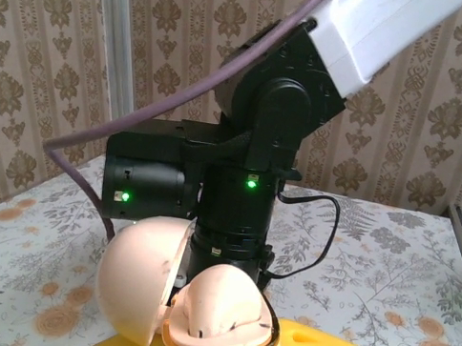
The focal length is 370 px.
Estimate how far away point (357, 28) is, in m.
0.220
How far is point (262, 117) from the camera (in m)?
0.216
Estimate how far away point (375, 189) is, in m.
0.741
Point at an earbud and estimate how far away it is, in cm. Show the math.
Location: (222, 295)
Endpoints: (184, 311), (256, 287)
Size in pixels = sqrt((256 - 184)**2 + (311 - 287)**2) = 76 px
Real size ~ 1.4 cm
Distance = focal length * real size / size in pixels = 370 * 1.4 / 76 = 6.8 cm
